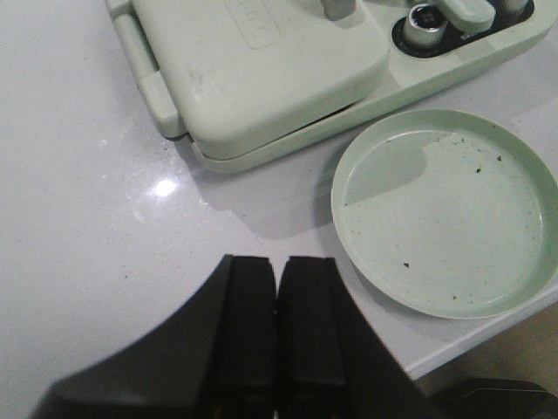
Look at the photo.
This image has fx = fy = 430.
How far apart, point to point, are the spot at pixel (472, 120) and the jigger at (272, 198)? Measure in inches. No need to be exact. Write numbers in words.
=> Not found.
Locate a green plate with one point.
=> (445, 210)
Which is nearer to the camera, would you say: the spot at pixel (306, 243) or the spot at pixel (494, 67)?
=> The spot at pixel (306, 243).
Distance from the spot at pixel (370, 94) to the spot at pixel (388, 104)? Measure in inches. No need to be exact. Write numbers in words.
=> One inch.
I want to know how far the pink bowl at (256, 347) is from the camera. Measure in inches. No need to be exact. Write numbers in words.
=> No pink bowl in this image.
